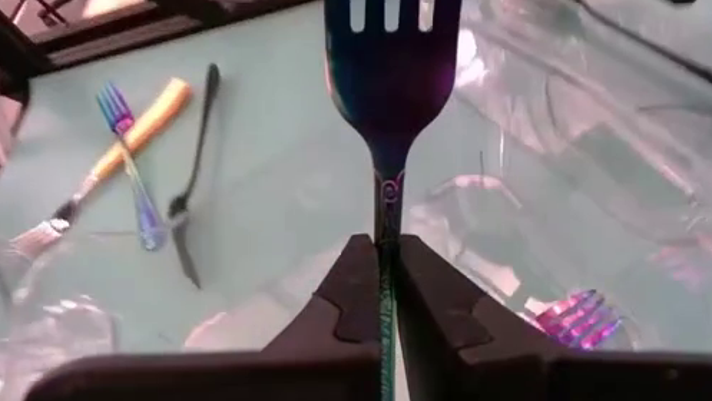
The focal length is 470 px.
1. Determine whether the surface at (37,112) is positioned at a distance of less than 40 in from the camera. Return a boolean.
True
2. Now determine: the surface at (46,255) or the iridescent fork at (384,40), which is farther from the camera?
The surface at (46,255).
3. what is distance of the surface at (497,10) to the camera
14.7 in.
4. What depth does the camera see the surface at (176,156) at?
15.0 in.
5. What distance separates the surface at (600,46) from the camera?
12.8 in.
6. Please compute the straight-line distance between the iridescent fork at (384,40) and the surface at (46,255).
14.7 in.
